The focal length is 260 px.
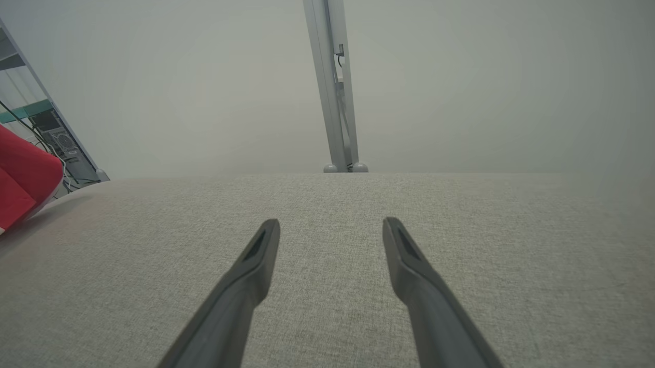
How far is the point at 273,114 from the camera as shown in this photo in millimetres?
652

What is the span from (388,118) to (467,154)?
0.624ft

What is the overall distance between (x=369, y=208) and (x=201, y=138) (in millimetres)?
669

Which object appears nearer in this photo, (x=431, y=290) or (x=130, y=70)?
(x=431, y=290)

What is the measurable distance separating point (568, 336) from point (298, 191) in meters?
0.273

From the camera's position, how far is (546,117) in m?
0.478

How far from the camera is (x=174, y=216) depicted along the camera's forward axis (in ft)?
1.024

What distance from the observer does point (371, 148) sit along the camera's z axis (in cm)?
63.5

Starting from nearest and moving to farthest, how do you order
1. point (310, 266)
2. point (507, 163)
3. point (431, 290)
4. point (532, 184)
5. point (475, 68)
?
point (431, 290)
point (310, 266)
point (532, 184)
point (475, 68)
point (507, 163)

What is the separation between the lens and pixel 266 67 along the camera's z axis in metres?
0.596

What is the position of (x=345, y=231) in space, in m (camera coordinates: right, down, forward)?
(0.016, 0.045, 0.235)

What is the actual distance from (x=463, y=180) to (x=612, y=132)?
15.99 inches

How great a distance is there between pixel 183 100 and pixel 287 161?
32.7cm

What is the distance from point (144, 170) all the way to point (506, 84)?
1106mm

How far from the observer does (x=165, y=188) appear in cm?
41.3

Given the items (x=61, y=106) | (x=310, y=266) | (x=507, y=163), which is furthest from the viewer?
(x=61, y=106)

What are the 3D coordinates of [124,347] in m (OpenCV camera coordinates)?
(-0.142, 0.113, 0.164)

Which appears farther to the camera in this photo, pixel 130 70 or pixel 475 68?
pixel 130 70

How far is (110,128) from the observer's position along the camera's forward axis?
0.864 m

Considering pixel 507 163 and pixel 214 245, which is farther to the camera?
pixel 507 163

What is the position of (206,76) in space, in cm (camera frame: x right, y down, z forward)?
(-30.2, -26.7, 65.3)

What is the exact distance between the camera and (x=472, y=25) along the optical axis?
450mm

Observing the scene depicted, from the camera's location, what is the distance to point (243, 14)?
0.551m
